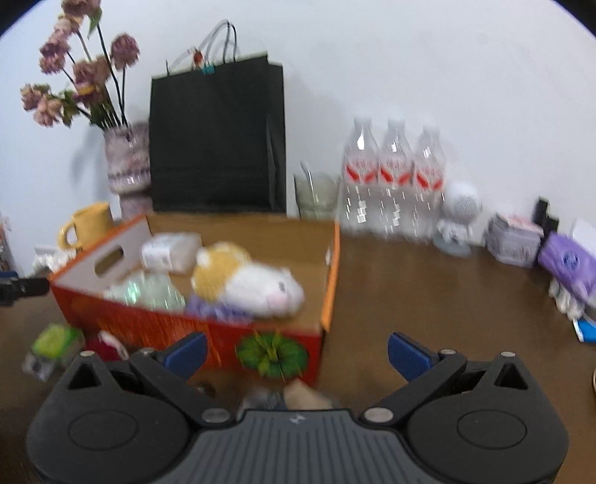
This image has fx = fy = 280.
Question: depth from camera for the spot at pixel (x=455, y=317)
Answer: 307 millimetres

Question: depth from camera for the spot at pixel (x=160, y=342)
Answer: 228 millimetres

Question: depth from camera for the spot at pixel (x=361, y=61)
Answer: 397 millimetres

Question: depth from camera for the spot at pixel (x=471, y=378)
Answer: 75 millimetres

